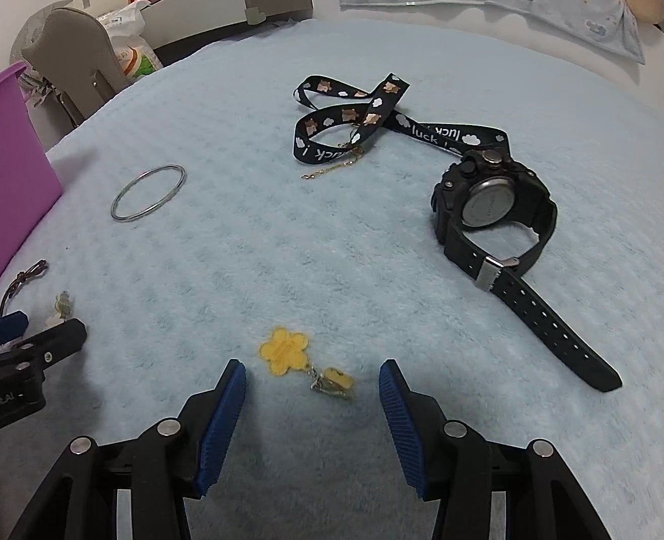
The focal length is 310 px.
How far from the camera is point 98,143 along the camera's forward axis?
1.096ft

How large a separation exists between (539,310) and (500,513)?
3.31 inches

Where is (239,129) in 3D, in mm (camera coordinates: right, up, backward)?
(-86, 135, -264)

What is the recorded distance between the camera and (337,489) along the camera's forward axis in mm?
88

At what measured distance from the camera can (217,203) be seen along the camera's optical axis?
19.1 centimetres

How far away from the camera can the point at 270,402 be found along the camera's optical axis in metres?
0.110

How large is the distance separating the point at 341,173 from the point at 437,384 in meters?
0.144

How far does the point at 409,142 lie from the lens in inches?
8.60

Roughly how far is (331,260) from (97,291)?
0.484 feet

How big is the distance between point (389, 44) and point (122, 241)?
0.597 meters

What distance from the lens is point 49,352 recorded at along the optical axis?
0.328 feet

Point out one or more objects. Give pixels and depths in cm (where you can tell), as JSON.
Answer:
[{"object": "black watch", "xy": [495, 215], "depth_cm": 15.4}, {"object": "black patterned lanyard", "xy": [361, 120], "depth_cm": 23.6}, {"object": "thin gold chain", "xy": [335, 167]}, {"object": "yellow flower earring", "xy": [285, 351], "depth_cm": 12.2}]

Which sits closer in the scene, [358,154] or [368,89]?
[358,154]

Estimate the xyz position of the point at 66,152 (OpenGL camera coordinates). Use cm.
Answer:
(-45.3, 22.2, -36.0)

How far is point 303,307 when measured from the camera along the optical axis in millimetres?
137

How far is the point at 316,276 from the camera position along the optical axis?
0.147m

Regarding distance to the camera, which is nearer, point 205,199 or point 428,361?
point 428,361

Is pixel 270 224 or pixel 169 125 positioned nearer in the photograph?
pixel 270 224
